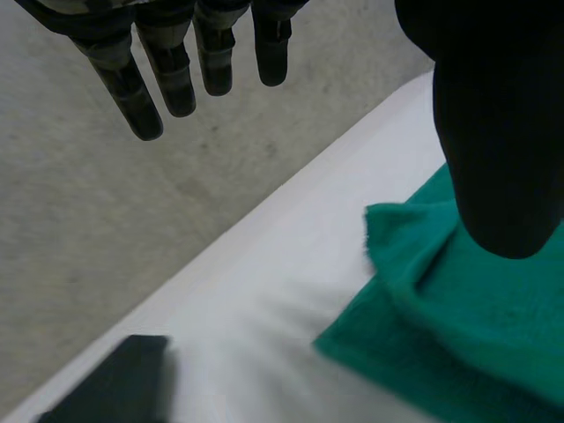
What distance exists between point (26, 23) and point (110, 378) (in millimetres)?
547

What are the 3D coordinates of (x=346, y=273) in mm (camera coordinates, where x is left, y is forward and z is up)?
(-52, 282, -48)

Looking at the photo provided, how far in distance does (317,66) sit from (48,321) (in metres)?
0.699

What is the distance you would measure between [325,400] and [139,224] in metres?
0.485

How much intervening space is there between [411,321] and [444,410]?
0.057 meters

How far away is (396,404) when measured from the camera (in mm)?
168

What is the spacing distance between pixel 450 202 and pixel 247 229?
1.172 ft

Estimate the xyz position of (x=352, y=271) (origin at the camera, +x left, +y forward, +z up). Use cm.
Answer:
(-5.7, 27.9, -4.6)

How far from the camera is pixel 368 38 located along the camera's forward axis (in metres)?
0.839

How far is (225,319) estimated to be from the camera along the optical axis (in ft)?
1.109

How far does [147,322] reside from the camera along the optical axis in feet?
1.559

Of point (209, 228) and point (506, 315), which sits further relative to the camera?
point (209, 228)

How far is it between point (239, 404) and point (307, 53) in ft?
2.344

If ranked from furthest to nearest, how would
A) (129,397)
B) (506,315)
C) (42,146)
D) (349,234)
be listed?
(42,146) > (349,234) > (129,397) > (506,315)

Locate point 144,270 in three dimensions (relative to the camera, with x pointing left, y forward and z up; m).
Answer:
(0.235, 0.589, -0.095)

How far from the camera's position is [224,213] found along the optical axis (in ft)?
2.159

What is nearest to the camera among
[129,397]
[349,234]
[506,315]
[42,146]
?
[506,315]

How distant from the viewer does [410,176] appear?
36.7 cm

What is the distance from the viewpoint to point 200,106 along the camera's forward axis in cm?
63.7

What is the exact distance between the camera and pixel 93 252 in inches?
21.74

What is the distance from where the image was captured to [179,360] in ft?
1.057

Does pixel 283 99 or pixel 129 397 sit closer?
pixel 129 397

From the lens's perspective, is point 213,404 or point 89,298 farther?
point 89,298
